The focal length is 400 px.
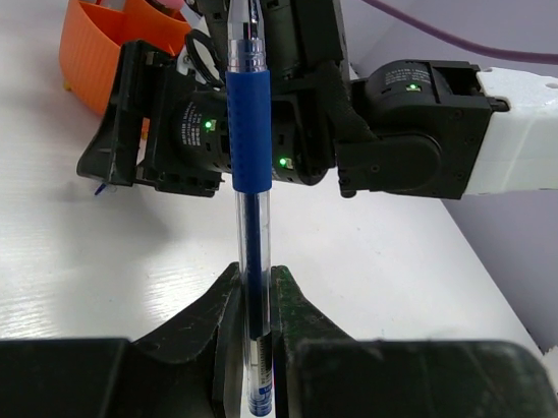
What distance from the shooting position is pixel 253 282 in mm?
112

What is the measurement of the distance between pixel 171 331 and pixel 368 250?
1.566 feet

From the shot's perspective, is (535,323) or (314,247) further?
(535,323)

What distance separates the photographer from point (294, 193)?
0.516 m

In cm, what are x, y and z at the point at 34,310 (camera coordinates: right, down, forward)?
(-16.8, 7.0, 26.6)

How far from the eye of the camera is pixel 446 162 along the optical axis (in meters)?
0.212

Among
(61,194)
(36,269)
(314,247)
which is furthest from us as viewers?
(314,247)

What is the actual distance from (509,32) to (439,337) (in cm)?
58.2

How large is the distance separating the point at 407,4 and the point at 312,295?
2.442 ft

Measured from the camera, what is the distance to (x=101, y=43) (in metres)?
0.335

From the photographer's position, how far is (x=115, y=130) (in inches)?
10.65

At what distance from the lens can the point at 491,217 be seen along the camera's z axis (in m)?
0.771

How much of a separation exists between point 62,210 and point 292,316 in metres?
0.292

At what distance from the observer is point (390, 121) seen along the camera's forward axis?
0.206 metres

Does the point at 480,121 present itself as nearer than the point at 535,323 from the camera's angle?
Yes

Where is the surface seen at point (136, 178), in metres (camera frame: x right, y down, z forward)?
(-0.101, -0.022, 0.283)

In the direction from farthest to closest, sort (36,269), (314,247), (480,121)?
1. (314,247)
2. (36,269)
3. (480,121)

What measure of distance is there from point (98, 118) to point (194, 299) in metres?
0.209

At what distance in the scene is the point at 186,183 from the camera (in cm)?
30.3

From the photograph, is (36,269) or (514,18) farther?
(514,18)

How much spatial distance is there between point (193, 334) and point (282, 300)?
0.029 m

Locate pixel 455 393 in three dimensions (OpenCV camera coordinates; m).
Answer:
(0.014, 0.015, 0.031)

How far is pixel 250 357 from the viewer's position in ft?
0.402
